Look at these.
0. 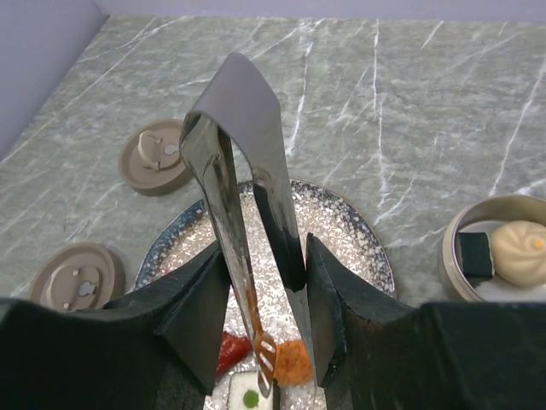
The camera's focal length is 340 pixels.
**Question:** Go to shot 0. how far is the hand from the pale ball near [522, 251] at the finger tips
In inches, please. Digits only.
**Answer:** 10

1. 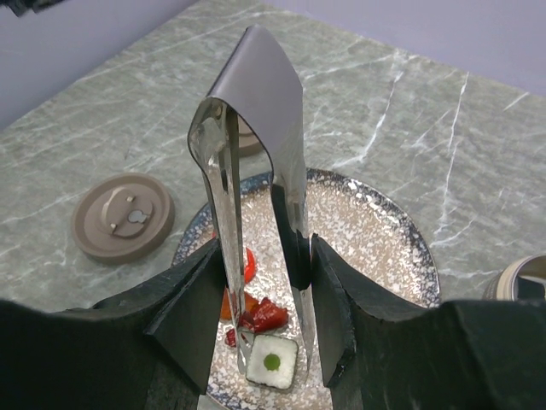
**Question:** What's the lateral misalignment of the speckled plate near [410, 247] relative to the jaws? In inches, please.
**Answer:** right 6

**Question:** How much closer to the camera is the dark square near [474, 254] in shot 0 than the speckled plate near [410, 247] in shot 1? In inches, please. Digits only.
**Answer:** 3

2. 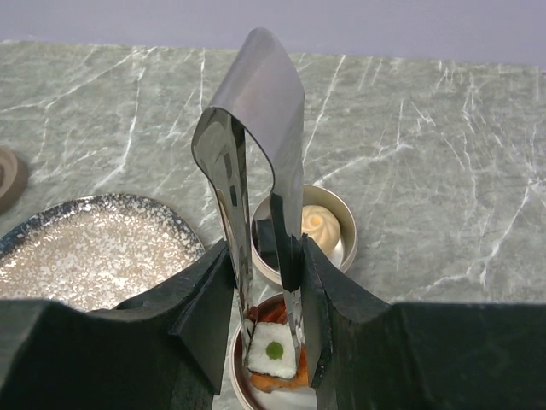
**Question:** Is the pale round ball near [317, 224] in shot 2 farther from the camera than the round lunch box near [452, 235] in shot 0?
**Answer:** Yes

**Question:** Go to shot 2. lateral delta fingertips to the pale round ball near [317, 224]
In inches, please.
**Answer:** right 2

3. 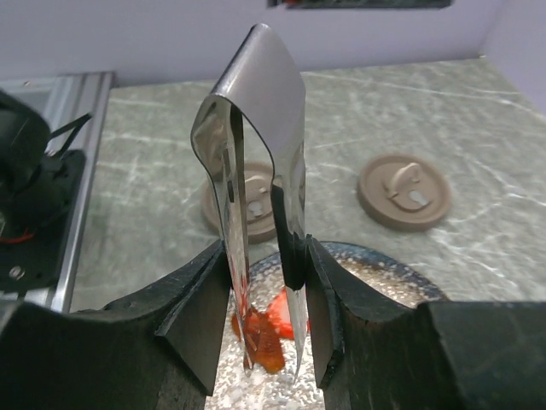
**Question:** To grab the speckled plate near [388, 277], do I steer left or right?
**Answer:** right

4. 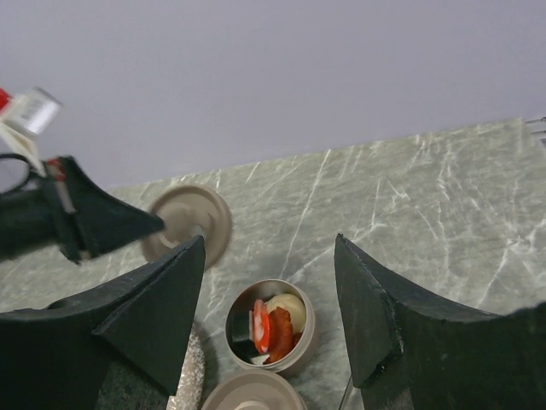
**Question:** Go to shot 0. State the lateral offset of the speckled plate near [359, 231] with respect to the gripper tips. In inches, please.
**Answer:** right 3

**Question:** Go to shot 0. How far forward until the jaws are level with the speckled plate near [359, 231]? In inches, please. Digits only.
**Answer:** 5

